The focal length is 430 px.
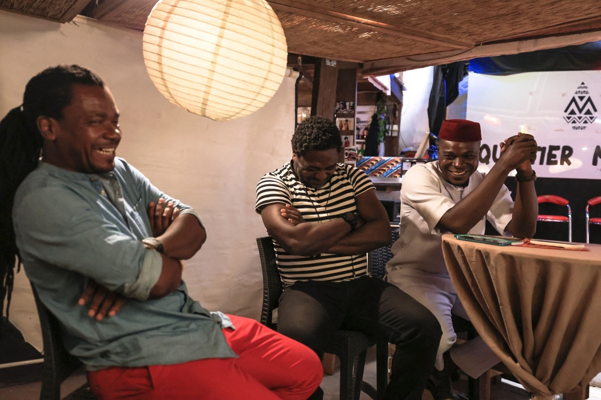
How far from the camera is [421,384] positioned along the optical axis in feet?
7.77

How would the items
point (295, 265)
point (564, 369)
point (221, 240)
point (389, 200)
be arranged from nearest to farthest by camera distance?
point (564, 369) < point (295, 265) < point (221, 240) < point (389, 200)

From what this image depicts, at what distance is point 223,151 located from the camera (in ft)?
12.4

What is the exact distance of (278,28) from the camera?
1859mm

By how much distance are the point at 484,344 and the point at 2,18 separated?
3580mm

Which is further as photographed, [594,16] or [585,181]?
[585,181]

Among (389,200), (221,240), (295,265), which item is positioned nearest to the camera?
(295,265)

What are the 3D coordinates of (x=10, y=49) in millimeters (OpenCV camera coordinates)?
(-1815, -942, 2701)

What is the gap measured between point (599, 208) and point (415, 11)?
559 cm

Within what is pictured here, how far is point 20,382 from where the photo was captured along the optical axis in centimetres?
302

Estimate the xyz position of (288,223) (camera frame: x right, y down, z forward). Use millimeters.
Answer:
(-71, 136, 2471)

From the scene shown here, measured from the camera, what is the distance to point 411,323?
2.37 m

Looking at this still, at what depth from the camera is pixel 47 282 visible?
1.54 meters

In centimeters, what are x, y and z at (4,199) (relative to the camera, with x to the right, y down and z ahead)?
(-115, 0, 168)

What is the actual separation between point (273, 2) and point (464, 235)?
1799mm

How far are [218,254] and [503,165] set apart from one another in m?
2.36

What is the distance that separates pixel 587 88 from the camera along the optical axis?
6578 mm

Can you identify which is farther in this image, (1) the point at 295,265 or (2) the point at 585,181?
(2) the point at 585,181

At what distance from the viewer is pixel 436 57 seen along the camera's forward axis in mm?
3850

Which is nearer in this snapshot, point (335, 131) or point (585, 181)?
point (335, 131)

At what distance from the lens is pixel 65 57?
293 cm

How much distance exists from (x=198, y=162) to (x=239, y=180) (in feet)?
1.42

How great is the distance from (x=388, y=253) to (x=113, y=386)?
86.8 inches
